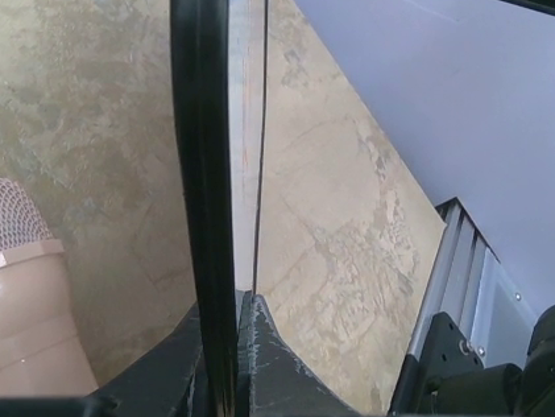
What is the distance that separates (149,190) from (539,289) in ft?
1.726

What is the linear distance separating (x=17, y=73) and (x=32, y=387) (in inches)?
6.25

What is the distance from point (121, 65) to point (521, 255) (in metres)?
0.506

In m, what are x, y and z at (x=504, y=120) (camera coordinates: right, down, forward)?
(0.238, -0.092, 0.547)

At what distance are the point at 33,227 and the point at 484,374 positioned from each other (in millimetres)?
308

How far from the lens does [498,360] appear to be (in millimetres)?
506

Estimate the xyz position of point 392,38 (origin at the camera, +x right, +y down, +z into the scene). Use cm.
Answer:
(12.0, -17.7, 54.6)

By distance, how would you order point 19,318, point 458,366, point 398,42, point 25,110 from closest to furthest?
point 19,318, point 25,110, point 458,366, point 398,42

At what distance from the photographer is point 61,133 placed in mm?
252

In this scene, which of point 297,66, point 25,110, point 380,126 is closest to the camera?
point 25,110

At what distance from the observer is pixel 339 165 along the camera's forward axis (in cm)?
44.9

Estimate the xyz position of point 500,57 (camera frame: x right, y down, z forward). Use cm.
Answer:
(22.2, -15.0, 52.2)

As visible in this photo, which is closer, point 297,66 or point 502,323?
point 297,66

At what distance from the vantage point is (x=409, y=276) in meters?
0.459

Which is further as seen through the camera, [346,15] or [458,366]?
[346,15]

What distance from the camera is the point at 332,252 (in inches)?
15.19

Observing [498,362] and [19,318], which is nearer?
[19,318]

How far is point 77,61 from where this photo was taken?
0.280 m

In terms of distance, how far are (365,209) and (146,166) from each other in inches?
8.82

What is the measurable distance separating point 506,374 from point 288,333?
153 millimetres

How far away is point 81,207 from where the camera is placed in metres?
0.243

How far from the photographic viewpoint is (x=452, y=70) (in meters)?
0.543

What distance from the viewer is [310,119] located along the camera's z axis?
0.447 meters
